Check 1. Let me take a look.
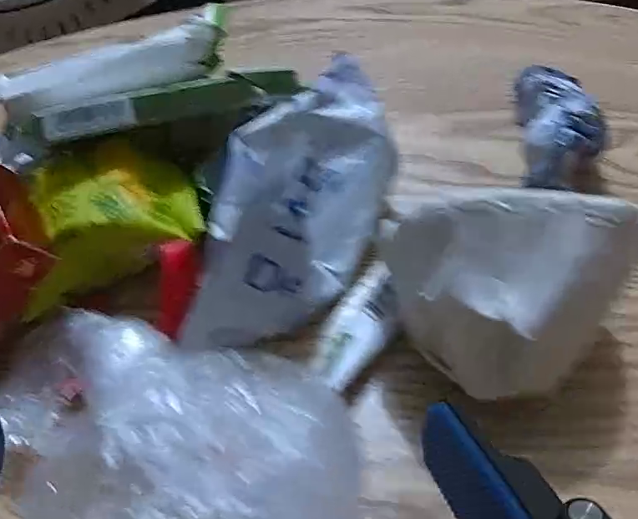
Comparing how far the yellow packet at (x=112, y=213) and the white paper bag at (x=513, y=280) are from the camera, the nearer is the white paper bag.
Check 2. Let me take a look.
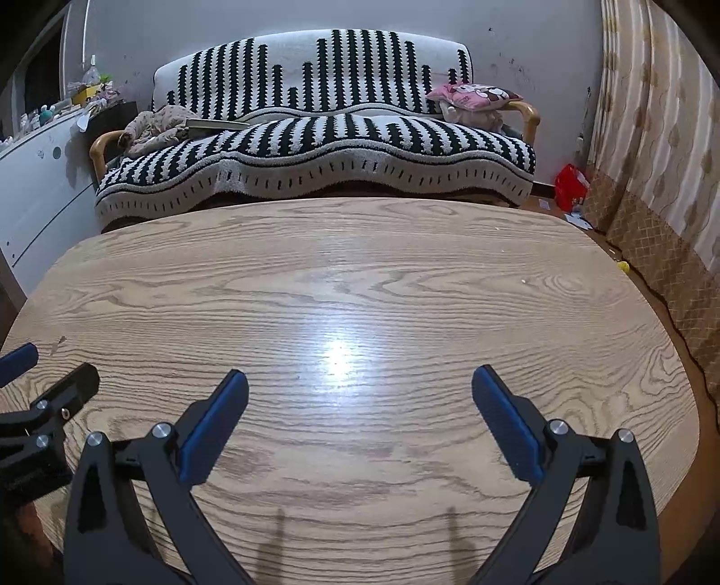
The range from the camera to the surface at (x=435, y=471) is 15.3 cm.
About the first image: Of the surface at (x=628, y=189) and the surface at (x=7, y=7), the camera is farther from the surface at (x=7, y=7).
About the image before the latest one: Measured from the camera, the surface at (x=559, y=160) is 19.9 cm away.
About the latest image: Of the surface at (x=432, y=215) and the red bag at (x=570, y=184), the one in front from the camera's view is the surface at (x=432, y=215).
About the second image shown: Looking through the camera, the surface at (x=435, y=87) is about 100.2 cm away.
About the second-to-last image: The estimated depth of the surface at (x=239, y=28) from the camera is 35.0 cm.
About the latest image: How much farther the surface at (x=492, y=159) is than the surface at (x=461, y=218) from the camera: 35.2 cm.
